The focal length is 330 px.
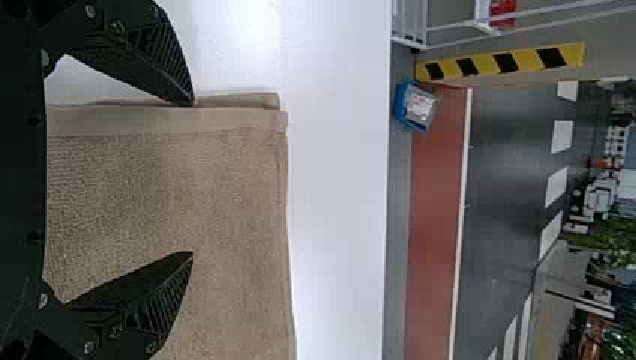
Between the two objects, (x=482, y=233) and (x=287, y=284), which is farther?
(x=482, y=233)

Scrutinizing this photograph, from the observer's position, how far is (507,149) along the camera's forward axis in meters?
3.516

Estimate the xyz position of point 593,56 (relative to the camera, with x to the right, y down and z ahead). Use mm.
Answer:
(1181, -526, 1381)

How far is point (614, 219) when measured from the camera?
288.43 inches

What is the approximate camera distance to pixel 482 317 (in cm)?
353.9

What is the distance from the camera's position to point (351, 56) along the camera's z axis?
1.068ft

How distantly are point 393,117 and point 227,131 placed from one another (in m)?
1.732

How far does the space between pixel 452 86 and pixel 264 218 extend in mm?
2436

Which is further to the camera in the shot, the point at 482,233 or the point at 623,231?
the point at 623,231

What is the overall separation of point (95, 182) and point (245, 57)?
134 mm

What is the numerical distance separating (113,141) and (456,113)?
8.580 feet

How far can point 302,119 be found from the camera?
291mm

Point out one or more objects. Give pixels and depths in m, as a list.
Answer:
- tan towel [225, 203]: 0.233 m

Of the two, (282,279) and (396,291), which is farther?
(396,291)

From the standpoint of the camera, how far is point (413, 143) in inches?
80.90

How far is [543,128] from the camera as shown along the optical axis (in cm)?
470.8

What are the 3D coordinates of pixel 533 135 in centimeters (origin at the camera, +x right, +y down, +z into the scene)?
(285.8, -57.0, 428.0)

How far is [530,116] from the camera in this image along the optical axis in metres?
4.083
